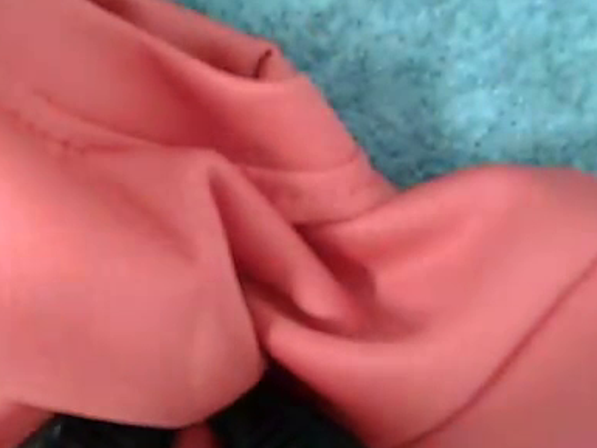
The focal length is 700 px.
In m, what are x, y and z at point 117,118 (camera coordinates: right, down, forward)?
(-0.026, -0.015, 0.103)

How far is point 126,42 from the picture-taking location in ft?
0.328

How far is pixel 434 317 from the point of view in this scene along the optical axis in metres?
0.105

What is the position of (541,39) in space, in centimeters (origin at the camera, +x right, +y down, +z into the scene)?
(3.4, -2.6, 10.4)

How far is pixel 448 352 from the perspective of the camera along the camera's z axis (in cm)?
10.3

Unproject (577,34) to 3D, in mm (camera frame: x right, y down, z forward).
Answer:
(39, -26, 104)

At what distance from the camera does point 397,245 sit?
105 mm

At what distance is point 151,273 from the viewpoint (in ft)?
0.304

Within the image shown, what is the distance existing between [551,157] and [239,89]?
0.159 ft

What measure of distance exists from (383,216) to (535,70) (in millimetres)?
30

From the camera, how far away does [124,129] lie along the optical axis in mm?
103

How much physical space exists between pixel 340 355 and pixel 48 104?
5.6 cm

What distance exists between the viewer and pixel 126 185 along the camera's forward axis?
0.097m

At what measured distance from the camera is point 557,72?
10.6 centimetres

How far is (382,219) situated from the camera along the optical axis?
103 mm

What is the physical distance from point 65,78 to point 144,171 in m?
0.018

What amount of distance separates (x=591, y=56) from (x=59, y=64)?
0.075m
